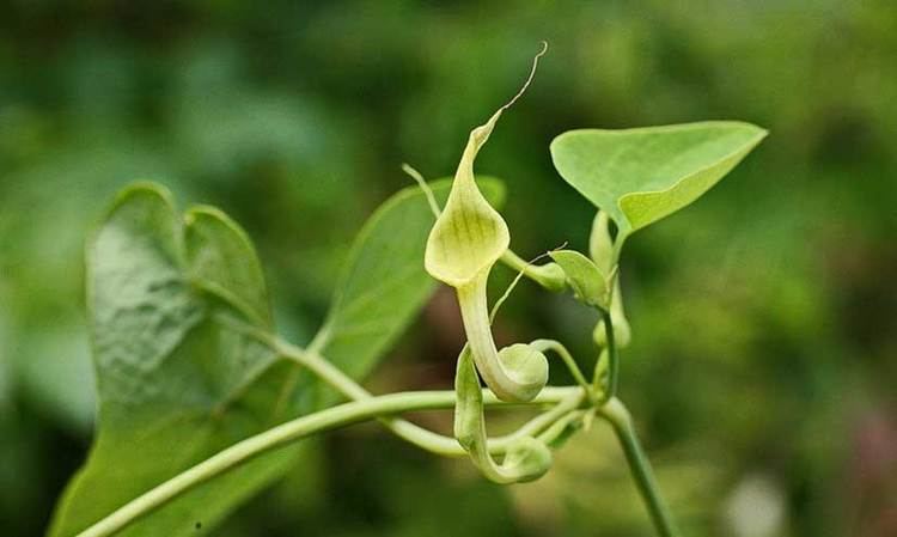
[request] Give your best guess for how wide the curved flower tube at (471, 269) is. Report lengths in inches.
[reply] I'd say 0.4 inches.
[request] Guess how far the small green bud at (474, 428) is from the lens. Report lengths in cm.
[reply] The camera is 23.6 centimetres from the small green bud at (474, 428).
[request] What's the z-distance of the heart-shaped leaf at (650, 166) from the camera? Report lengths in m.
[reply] 0.296 metres.
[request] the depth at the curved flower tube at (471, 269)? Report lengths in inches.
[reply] Approximately 9.1 inches.
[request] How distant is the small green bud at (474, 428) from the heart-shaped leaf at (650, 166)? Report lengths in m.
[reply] About 0.074 metres apart.
